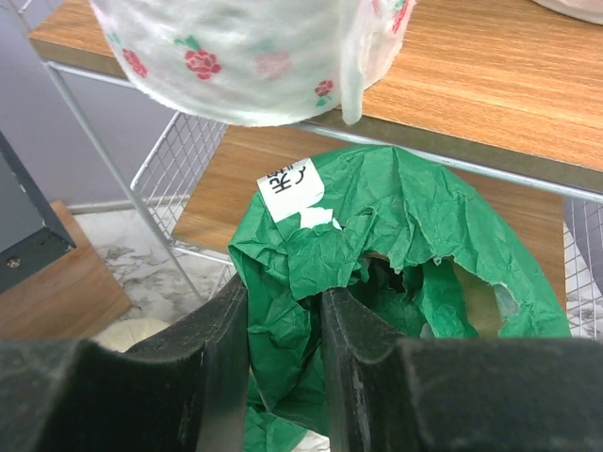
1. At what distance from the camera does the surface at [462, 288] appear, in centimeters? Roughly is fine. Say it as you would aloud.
Thirteen centimetres
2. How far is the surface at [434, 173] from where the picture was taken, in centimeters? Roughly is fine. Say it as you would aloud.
Twelve centimetres
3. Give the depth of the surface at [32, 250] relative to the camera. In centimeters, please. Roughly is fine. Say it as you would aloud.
Twenty-four centimetres
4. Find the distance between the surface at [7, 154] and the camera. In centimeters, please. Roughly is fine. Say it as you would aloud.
Twenty-six centimetres
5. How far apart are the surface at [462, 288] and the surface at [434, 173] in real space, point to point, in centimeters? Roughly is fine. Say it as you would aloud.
Four centimetres
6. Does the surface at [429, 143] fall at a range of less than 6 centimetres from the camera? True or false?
False
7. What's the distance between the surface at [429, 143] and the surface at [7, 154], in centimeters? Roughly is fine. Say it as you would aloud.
Twenty-nine centimetres
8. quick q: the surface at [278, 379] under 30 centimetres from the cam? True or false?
True
